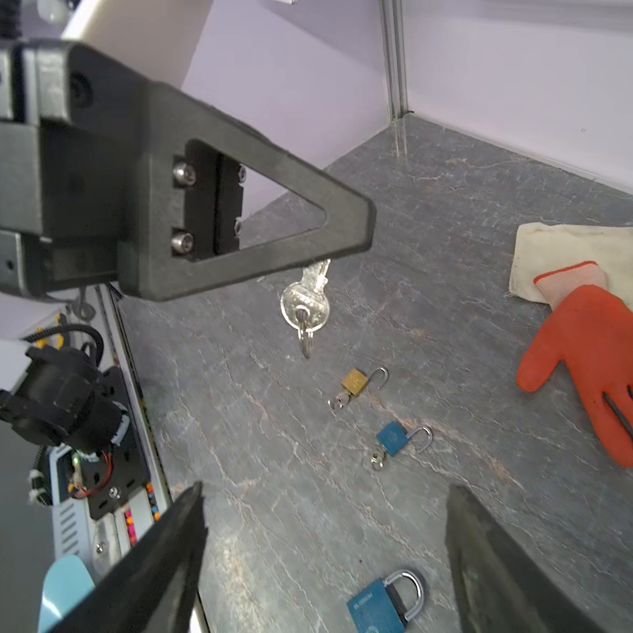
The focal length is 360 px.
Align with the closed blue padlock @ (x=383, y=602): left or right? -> Right, no doubt.
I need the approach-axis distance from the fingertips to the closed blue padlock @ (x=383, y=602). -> 9.6 cm forward.
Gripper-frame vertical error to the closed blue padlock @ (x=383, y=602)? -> Shift 25.0 cm down.
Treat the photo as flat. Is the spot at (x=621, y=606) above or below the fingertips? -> In the photo, the spot at (x=621, y=606) is below the fingertips.
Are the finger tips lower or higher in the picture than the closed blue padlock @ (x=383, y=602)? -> The finger tips are higher in the picture.
